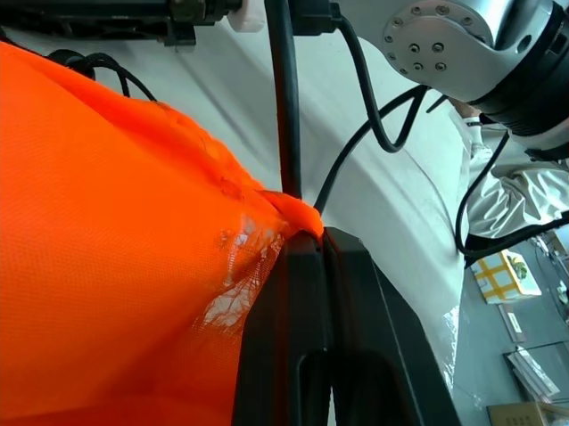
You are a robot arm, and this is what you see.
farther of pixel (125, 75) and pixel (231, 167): Pixel (125, 75)
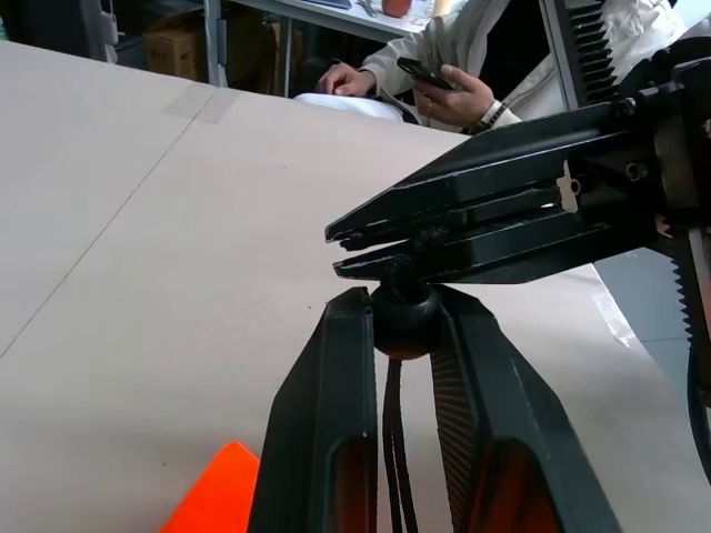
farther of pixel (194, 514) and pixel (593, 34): Pixel (194, 514)
